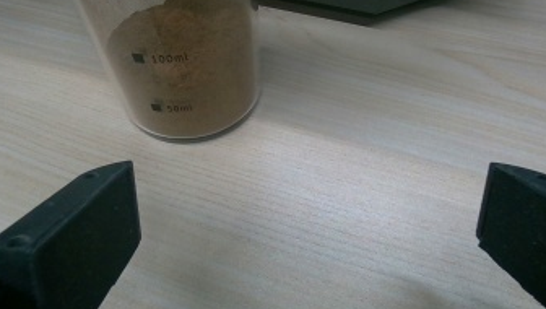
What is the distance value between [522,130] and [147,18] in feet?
0.617

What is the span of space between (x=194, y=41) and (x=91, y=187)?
8.6 cm

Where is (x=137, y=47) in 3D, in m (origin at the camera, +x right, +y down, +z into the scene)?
(-0.054, -0.042, 0.139)

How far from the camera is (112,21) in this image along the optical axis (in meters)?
0.131

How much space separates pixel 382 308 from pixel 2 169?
0.184m

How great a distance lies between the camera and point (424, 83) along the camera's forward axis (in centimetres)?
20.4

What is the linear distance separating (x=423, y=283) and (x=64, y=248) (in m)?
0.126

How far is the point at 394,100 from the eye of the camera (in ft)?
0.645

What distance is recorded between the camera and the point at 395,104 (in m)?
0.194

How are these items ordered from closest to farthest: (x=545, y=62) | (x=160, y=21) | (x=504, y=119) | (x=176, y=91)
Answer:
(x=160, y=21) → (x=176, y=91) → (x=504, y=119) → (x=545, y=62)

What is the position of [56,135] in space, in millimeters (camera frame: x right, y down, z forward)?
(-114, -10, 184)

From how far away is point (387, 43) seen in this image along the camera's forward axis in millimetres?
228

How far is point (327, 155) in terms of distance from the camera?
6.87 inches

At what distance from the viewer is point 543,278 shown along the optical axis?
7.8cm

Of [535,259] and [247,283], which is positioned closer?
[535,259]

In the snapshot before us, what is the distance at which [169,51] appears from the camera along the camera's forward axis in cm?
14.1

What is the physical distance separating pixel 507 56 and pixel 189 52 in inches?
7.77

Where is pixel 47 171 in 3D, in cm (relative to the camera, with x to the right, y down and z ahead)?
(-10.9, 0.8, 17.1)

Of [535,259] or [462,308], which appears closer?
[535,259]

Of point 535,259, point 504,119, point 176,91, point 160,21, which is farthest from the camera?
point 504,119

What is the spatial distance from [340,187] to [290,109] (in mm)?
54

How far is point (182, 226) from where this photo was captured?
153 millimetres

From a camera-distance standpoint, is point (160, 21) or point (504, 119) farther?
point (504, 119)
